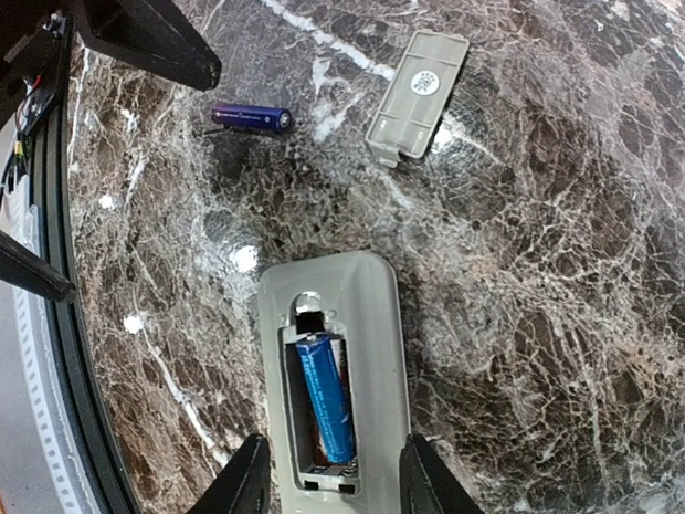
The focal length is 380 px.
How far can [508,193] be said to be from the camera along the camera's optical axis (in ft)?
0.389

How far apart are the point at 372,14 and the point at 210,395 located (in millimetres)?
187

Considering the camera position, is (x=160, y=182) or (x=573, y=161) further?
(x=160, y=182)

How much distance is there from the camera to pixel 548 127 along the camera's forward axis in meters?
0.115

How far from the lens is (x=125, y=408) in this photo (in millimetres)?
179

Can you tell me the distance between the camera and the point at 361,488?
10.2 centimetres

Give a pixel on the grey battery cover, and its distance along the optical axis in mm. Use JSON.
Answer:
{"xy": [419, 93], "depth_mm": 132}

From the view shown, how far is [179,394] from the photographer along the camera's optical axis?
0.534 ft

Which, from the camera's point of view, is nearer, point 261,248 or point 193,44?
point 193,44

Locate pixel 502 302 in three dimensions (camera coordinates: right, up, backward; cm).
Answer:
(5.2, -1.5, -11.5)

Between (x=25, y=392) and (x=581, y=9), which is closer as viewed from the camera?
(x=581, y=9)

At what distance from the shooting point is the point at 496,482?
10.6 centimetres

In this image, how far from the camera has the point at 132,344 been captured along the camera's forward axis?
18.0cm

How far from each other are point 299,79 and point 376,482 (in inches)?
6.40

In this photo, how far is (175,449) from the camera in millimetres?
161

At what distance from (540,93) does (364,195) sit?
7.8 centimetres

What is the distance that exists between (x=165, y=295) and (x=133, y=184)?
75mm

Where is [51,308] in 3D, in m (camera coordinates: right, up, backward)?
(-0.218, -0.039, -0.225)
